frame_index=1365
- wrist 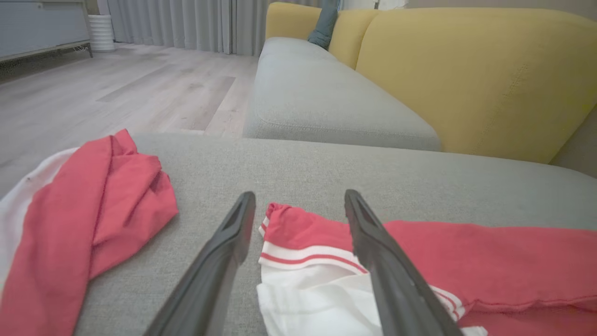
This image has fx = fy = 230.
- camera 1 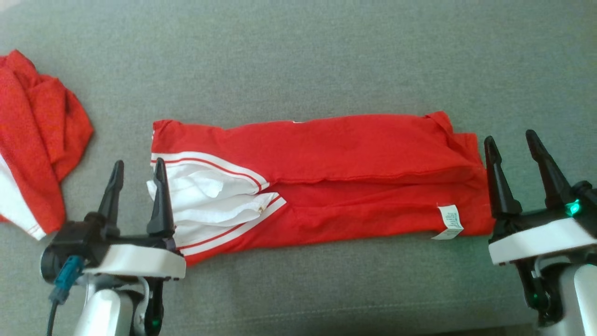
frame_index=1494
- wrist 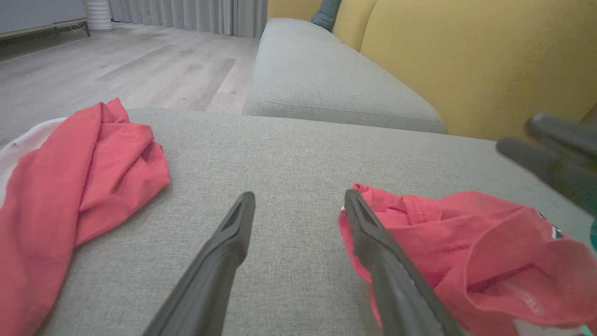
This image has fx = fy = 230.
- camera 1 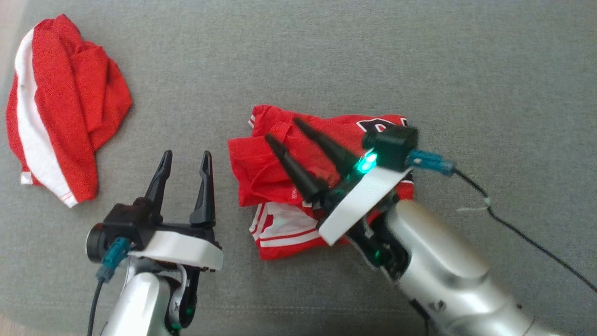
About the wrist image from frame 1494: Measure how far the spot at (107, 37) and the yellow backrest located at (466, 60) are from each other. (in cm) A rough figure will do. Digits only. 308
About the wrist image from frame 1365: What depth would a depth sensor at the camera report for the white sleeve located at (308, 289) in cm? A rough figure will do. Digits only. 16
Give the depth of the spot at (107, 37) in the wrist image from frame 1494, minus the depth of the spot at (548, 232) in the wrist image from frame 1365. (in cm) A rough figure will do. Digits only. 196
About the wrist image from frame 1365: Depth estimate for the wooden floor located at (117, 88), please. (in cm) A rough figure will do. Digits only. 157
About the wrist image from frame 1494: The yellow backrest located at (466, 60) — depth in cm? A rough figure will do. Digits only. 63
